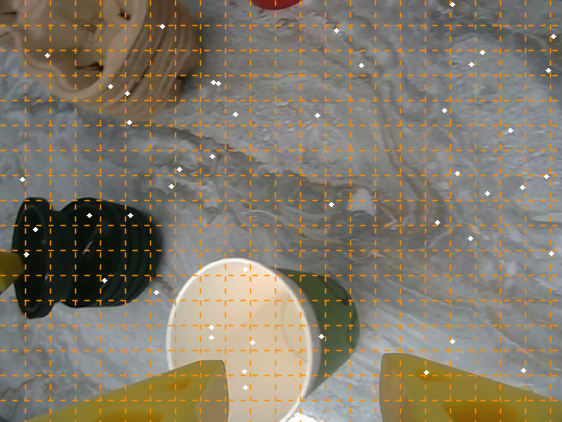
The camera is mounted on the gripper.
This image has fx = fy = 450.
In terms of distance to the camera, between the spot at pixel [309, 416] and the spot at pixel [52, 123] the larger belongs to the spot at pixel [52, 123].
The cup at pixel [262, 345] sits 30 cm from the camera.
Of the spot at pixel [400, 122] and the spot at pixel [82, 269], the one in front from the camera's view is the spot at pixel [400, 122].
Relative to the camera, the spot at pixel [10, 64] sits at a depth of 55 cm.
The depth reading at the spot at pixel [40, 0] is 34 cm.
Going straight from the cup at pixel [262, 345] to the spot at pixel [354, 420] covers 8 cm.
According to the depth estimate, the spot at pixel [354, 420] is 30 cm from the camera.
